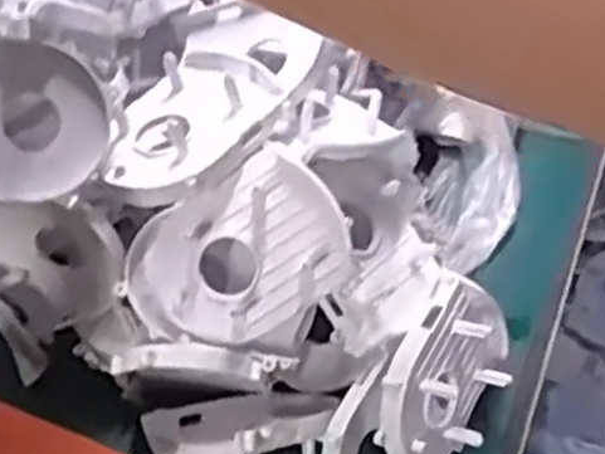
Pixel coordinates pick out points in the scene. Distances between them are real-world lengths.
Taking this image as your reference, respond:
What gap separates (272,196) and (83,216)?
0.079m

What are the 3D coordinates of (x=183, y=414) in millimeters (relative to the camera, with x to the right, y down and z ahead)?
(-54, 85, 429)

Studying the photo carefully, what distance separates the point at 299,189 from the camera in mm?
391

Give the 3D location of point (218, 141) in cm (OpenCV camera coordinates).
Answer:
(-3.5, -3.6, 40.0)

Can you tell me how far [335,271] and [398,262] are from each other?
50mm

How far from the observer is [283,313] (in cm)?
39.8

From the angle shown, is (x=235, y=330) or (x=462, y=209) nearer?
(x=235, y=330)

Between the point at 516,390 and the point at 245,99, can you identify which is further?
the point at 516,390

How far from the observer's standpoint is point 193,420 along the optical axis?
42.9cm

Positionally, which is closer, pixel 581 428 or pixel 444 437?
pixel 444 437

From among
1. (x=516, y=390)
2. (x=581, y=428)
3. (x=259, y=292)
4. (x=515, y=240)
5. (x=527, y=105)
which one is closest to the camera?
(x=527, y=105)

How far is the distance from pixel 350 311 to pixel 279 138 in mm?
79

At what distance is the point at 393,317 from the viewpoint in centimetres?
41.8

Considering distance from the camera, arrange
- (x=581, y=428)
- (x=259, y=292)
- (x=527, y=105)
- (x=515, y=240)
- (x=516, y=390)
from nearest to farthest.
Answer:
(x=527, y=105) → (x=259, y=292) → (x=516, y=390) → (x=515, y=240) → (x=581, y=428)

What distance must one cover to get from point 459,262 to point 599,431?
31.7cm

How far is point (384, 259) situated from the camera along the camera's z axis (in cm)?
42.6

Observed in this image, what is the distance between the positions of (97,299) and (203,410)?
0.070 metres

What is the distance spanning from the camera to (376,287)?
0.415 meters

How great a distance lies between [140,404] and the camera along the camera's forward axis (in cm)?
45.1

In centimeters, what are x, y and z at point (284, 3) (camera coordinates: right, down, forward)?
(-0.6, -7.1, 30.4)

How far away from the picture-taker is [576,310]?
79.3cm

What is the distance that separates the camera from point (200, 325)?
398 millimetres

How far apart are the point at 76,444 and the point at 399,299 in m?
0.152
